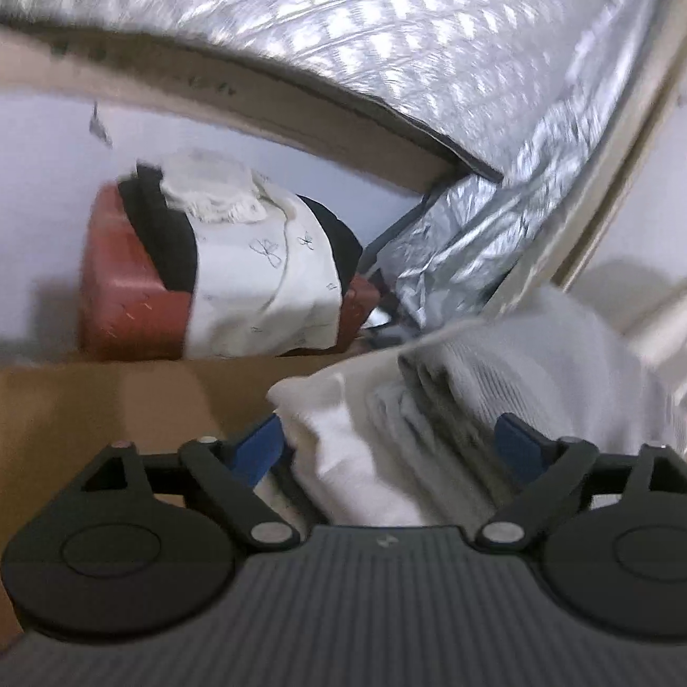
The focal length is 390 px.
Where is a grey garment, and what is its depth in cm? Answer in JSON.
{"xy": [460, 499], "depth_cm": 19.2}
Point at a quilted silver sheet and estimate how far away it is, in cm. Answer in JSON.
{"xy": [446, 263], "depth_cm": 101.8}
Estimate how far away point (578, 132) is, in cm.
90.9
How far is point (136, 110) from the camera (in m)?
0.446
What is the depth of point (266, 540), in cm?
5.8
